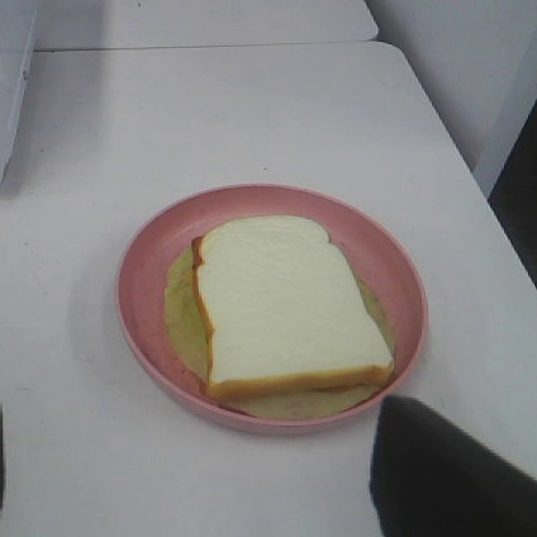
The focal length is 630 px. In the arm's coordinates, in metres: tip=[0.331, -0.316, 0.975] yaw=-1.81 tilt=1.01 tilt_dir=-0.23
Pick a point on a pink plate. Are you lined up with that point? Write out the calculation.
Pink plate: at (145, 332)
Where the gripper would land if lowered vertically: below the image
Error right in the image: about -0.023 m
Error up in the image: about 0.180 m
Image right, in the arm's axes = (cos(yaw), sin(yaw)) = (cos(-1.81), sin(-1.81)) = (-0.237, -0.972)
Image up, in the arm's axes = (-sin(yaw), cos(yaw)) = (0.972, -0.237)
Move = error right * image right + error up * image up = -0.023 * (-0.237, -0.972) + 0.180 * (0.972, -0.237) = (0.180, -0.020) m
Target = tip + move = (0.331, -0.316) + (0.180, -0.020) = (0.511, -0.336) m
Distance to move = sqrt(0.180^2 + (-0.020)^2) = 0.181 m
Lined up (within 0.02 m)? 0.181 >= 0.02, so no
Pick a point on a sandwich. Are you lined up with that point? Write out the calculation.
Sandwich: at (291, 308)
Where the gripper would land if lowered vertically: below the image
Error right in the image: about 0.068 m
Error up in the image: about 0.172 m
Image right, in the arm's axes = (cos(yaw), sin(yaw)) = (cos(-1.81), sin(-1.81)) = (-0.237, -0.972)
Image up, in the arm's axes = (-sin(yaw), cos(yaw)) = (0.972, -0.237)
Move = error right * image right + error up * image up = 0.068 * (-0.237, -0.972) + 0.172 * (0.972, -0.237) = (0.151, -0.107) m
Target = tip + move = (0.331, -0.316) + (0.151, -0.107) = (0.482, -0.423) m
Distance to move = sqrt(0.151^2 + (-0.107)^2) = 0.185 m
Lined up (within 0.02 m)? 0.185 >= 0.02, so no
